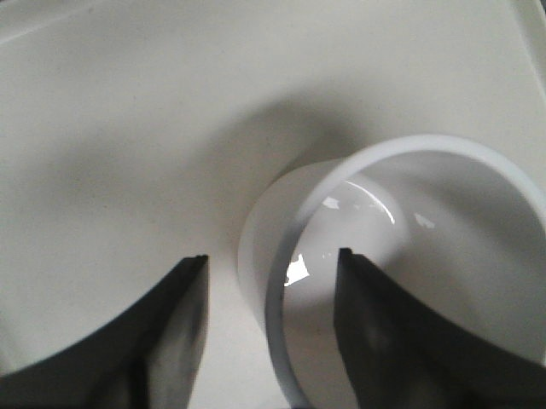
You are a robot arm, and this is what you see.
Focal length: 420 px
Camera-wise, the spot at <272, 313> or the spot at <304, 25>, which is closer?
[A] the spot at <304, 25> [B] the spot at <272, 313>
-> B
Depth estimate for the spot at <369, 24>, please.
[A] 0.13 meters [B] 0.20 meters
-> B
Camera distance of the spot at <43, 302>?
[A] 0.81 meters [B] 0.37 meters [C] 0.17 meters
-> C
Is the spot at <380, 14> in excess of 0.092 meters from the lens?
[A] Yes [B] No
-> A
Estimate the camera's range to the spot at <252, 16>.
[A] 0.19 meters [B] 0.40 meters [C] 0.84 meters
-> A
